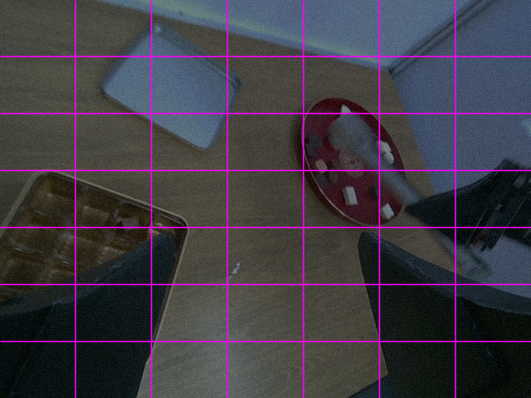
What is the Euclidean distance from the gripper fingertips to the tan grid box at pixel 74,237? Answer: 32.7 cm
